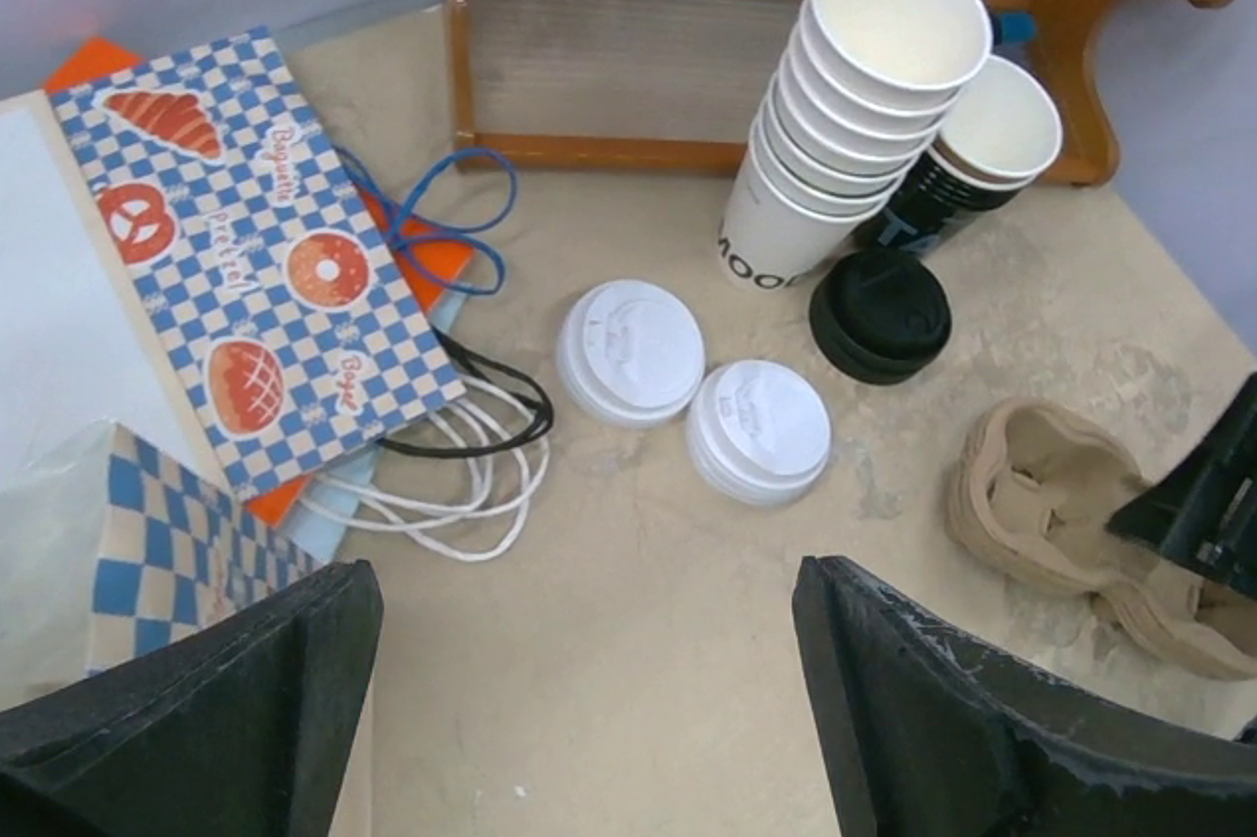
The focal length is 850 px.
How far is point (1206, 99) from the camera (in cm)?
61.9
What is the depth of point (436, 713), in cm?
43.8
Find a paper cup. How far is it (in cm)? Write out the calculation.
Pixel: (897, 30)
Edge pixels: (802, 30), (990, 30)
Apparent size = 990 - 802 = 188 px
Physical size ≈ 9.1 cm
Depth = focal length * physical size / apparent size = 850 * 9.1 / 188 = 41.1 cm
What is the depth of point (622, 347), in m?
0.502
